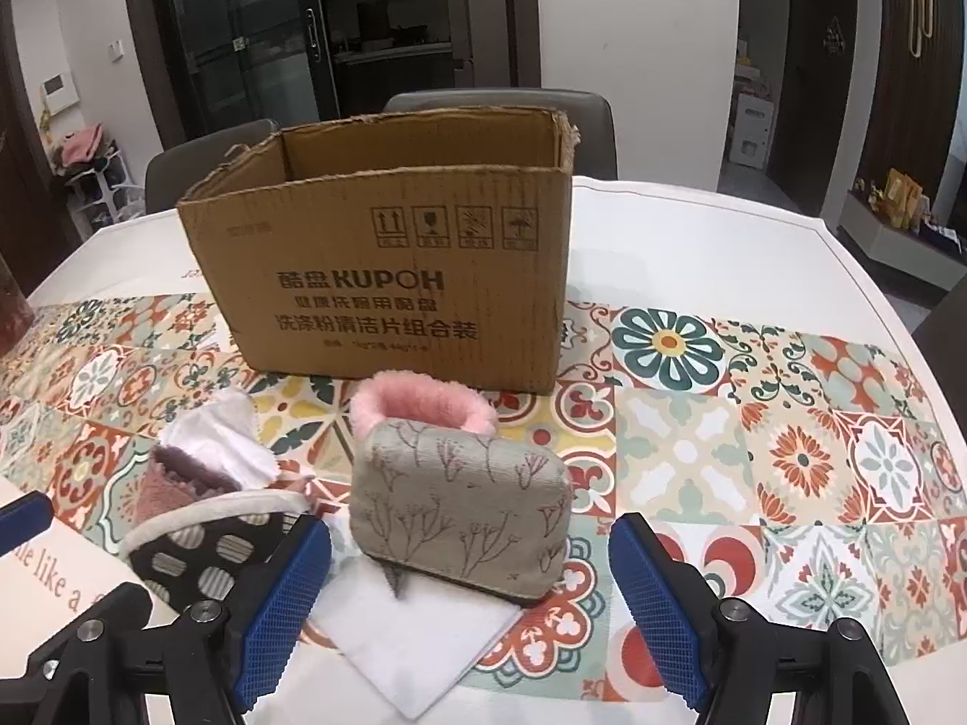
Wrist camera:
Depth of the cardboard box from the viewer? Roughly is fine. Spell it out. twenty-two centimetres
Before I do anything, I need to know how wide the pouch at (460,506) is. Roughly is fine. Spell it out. ten centimetres
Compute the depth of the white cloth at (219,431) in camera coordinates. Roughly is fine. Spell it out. twenty-seven centimetres
